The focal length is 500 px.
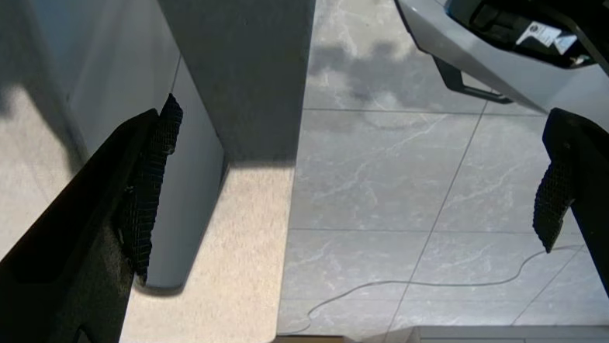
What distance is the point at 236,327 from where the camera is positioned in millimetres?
216

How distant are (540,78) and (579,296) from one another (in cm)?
162.6

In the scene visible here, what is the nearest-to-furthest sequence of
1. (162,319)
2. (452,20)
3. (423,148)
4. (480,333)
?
1. (162,319)
2. (452,20)
3. (423,148)
4. (480,333)

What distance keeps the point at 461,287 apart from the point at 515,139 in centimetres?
93.9

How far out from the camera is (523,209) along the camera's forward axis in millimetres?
1603

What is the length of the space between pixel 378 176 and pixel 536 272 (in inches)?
35.79

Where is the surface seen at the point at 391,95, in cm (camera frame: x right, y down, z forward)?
(21.6, -18.9, 121.7)

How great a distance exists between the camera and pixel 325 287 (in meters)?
2.126

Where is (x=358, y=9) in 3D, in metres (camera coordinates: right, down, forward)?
(0.115, -0.340, 1.018)

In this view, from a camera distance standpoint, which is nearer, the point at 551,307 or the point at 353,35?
the point at 353,35

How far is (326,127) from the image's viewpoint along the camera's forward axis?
4.347ft

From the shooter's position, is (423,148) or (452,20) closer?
(452,20)

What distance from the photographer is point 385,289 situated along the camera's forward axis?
212.0cm

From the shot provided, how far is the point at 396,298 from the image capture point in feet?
7.119

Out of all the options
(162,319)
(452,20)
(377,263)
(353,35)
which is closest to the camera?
(162,319)

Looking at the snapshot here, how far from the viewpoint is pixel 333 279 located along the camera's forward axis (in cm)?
206.8

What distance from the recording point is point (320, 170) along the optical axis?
1.482m

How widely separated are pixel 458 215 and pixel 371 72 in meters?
0.706

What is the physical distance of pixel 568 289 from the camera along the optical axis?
6.774 feet

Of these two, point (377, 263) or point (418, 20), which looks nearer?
point (418, 20)

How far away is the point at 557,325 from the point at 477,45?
6.776 feet

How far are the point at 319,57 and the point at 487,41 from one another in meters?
0.422

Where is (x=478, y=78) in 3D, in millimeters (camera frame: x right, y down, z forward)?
(311, -167, 871)
